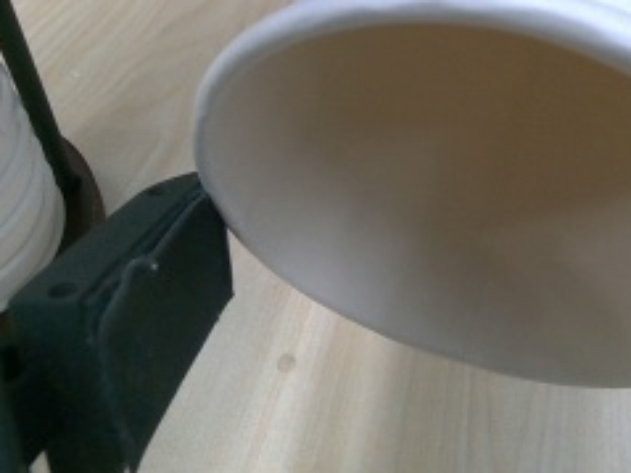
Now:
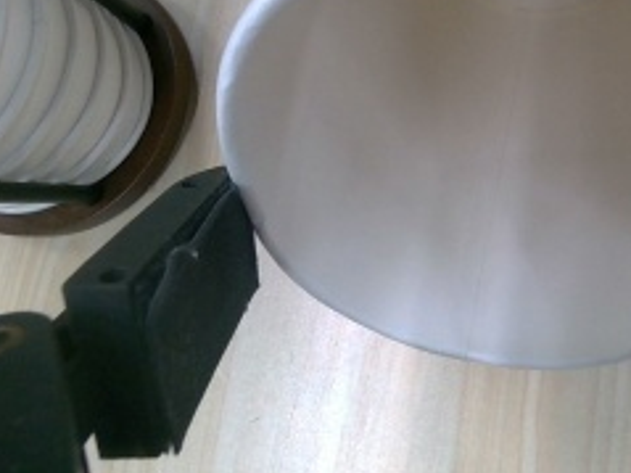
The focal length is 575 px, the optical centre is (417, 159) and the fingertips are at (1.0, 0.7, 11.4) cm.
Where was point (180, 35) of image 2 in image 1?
[102, 206]
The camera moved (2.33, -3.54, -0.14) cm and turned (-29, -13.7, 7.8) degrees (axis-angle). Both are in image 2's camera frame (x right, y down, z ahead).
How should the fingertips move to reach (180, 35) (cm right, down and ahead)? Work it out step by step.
Match in image 1: (102, 206)
Lens distortion: small
With the camera's turn undone = (102, 206) rotated by (29, 13.7, -7.8) degrees = (238, -57)
Shift in y = -57 − 35 = -92 px
Pixels from centre = -57 − 159 = -216 px
Depth = (focal length × move down − pixels from centre × move ahead) ÷ shift = (575 × (-3.54) − (-216) × (-0.14)) ÷ (-92) = (-2035.5 − 30.24) ÷ (-92) = -2065.74 ÷ (-92) = 22.5 cm
Right of the camera = (x − centre x) × depth ÷ focal length = (180 − 417) × 22.5 ÷ 575 = -9.3 cm
Down from the camera = (y − centre y) × depth ÷ focal length = (35 − 159) × 22.5 ÷ 575 = -4.9 cm
From the fingertips = (right, down, depth) − fingertips = (-9.3, -4.9, 22.5) − (1.0, 0.7, 11.4) = (-10.3, -5.6, 11.1) cm
Between the fingers? no
